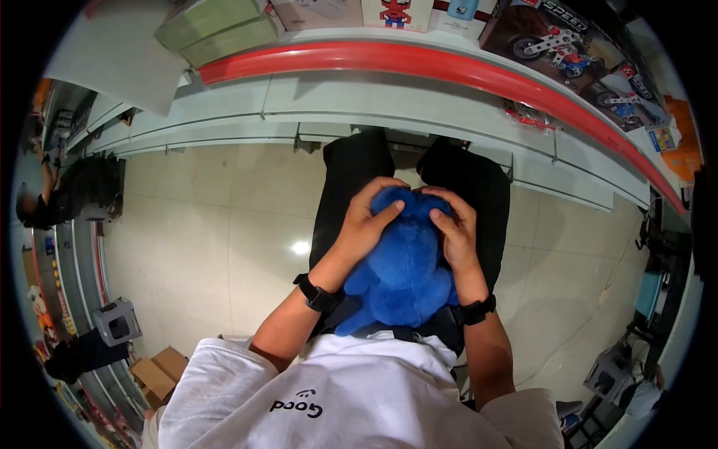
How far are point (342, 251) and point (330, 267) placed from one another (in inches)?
1.18

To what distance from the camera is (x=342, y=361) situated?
1.035 feet

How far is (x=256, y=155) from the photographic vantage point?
3.348 feet

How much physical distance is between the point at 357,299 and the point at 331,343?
0.11 m

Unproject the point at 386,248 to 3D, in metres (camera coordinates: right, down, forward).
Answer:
(0.038, 0.034, 0.322)

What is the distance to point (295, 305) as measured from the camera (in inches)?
12.91

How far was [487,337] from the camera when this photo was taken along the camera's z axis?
30.2 centimetres

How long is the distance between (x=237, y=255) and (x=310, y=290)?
0.94 m

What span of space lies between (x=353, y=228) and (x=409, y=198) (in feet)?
0.29

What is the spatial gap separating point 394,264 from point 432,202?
0.10m

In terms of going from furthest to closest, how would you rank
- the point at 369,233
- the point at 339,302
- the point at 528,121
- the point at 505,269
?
the point at 505,269
the point at 528,121
the point at 339,302
the point at 369,233

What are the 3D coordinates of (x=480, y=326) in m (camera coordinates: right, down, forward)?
(0.198, 0.169, 0.312)

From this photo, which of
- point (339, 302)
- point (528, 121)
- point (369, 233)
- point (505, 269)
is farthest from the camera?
point (505, 269)

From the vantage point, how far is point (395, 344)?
1.094 feet

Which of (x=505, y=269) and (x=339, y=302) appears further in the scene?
(x=505, y=269)

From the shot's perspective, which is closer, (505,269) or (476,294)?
(476,294)

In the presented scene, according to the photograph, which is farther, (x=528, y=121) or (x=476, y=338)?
(x=528, y=121)

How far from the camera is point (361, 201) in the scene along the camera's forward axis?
0.31 meters

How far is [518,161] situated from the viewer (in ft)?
2.43

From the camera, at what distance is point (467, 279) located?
324 millimetres

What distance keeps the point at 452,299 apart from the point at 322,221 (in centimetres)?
27.4

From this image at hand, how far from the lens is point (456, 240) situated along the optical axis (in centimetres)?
29.9

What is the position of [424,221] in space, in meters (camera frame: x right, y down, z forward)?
(0.095, -0.003, 0.324)
